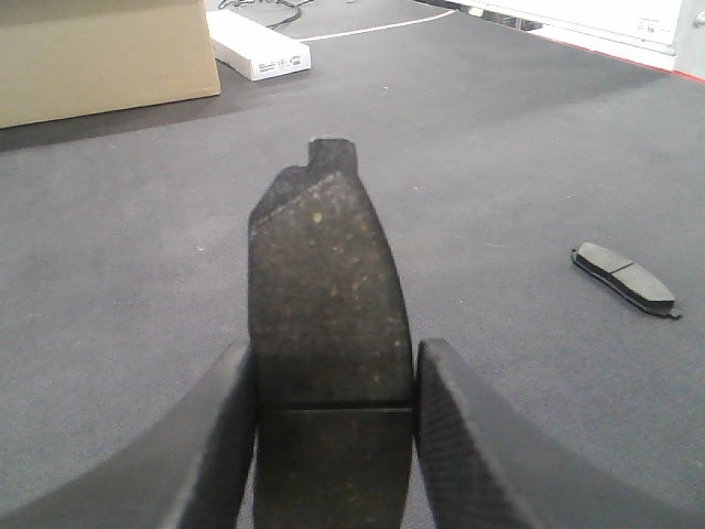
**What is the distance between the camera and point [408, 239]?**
It's 0.594 meters away.

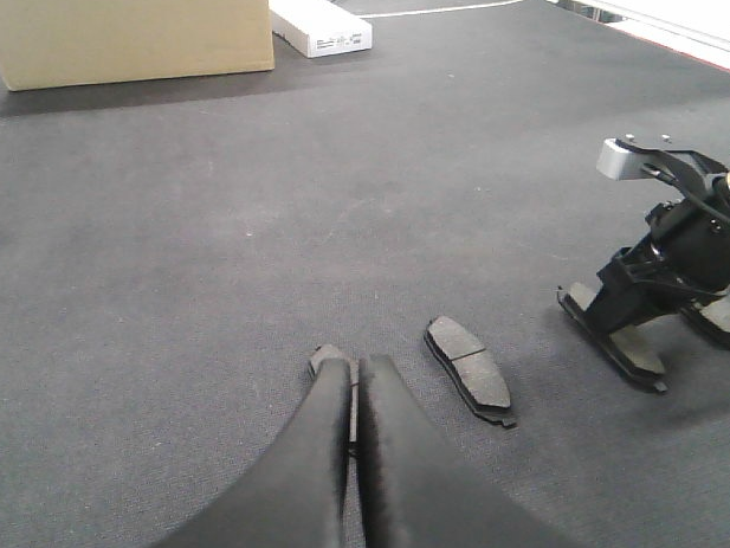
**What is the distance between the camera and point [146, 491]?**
It's 0.379 meters away.

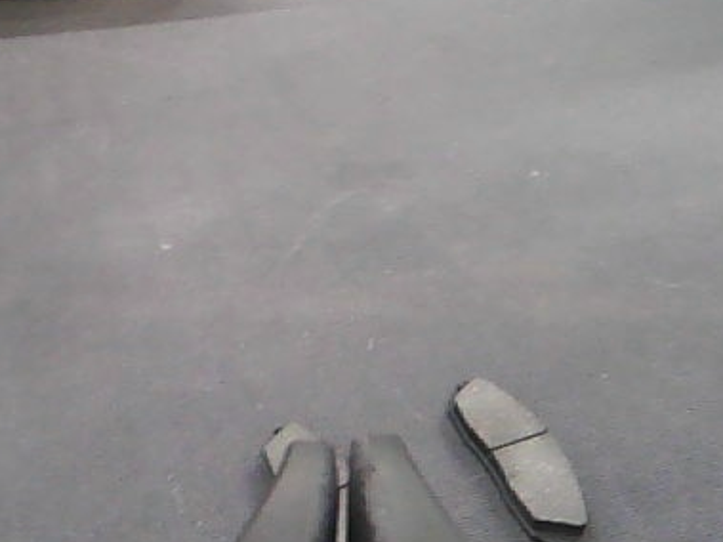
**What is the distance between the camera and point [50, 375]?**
It's 0.511 meters away.

